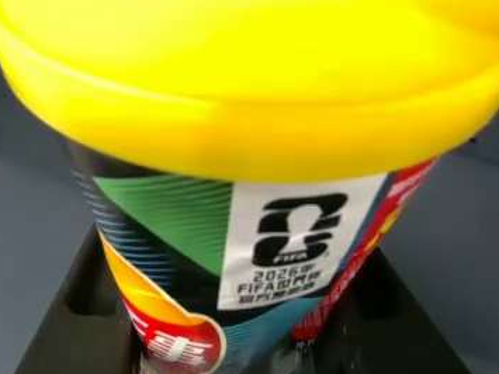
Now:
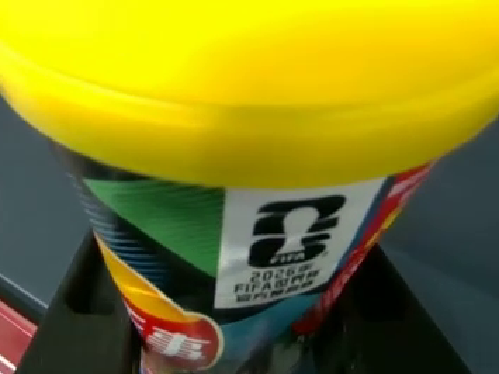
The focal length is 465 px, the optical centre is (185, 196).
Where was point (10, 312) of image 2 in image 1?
out of view
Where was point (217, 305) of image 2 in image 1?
on the gripper
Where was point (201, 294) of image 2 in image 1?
on the gripper
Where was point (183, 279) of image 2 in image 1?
on the gripper
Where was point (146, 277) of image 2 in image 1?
on the gripper
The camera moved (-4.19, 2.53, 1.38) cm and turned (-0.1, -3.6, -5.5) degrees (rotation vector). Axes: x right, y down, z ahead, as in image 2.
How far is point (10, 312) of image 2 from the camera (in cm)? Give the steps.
Match in image 1: out of view, so can't triangulate
Depth by eye ≈ 24.4 cm
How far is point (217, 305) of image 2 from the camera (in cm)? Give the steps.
Match in image 1: it moves with the camera, so can't triangulate
Depth by eye ≈ 6.5 cm
